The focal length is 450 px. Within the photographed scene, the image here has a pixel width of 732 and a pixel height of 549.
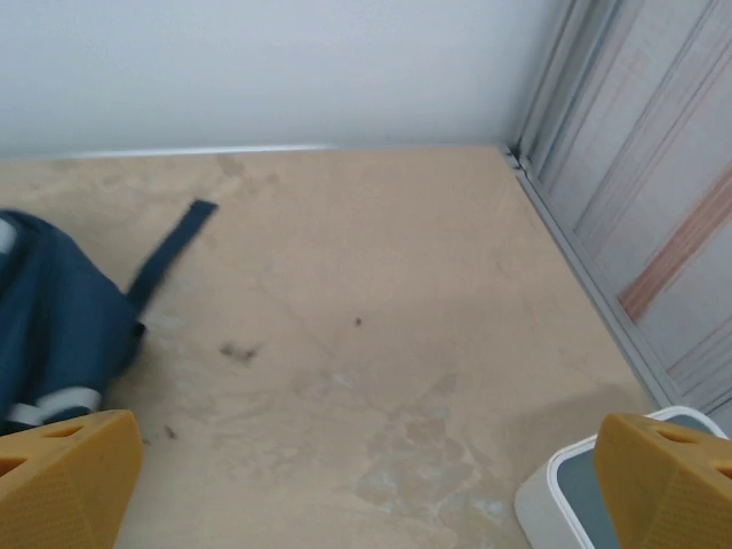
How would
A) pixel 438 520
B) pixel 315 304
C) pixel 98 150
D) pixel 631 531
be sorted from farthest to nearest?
pixel 98 150 → pixel 315 304 → pixel 438 520 → pixel 631 531

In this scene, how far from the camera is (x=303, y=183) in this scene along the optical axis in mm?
497

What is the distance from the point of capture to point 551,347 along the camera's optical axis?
379 mm

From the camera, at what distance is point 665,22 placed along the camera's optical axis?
0.391 meters

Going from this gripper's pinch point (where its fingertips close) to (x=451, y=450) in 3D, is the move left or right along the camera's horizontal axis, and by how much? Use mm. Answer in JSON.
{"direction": "right", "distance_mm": 61}

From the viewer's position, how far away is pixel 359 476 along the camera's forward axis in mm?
300

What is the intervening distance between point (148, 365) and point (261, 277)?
0.384ft

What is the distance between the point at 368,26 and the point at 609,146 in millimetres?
294

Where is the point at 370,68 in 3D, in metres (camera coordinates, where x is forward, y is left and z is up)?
(0.546, -0.008, 0.248)

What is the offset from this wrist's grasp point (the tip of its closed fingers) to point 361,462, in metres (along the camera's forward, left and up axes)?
(0.212, 0.002, -0.096)

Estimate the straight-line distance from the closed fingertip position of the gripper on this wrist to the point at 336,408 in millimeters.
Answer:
246

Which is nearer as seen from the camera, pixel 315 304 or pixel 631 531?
pixel 631 531

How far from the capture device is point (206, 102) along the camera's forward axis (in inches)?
21.50

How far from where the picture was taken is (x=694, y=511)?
0.220 ft

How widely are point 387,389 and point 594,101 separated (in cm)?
38.6

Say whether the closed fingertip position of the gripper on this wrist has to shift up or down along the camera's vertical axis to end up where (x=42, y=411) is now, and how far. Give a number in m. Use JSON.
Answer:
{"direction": "down", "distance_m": 0.042}

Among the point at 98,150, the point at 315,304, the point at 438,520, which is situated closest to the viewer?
the point at 438,520

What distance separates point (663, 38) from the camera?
0.393 meters

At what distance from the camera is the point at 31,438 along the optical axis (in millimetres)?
78

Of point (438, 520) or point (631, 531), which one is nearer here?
point (631, 531)

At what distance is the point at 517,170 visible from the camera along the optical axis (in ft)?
1.857

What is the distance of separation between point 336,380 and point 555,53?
0.458m

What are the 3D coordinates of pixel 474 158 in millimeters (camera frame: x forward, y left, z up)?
(553, -136, 139)

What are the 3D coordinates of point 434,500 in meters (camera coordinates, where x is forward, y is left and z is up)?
(0.293, -0.046, -0.150)

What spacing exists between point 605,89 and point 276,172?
0.362 m

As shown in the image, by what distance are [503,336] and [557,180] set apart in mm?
270

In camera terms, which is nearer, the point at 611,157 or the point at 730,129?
the point at 730,129
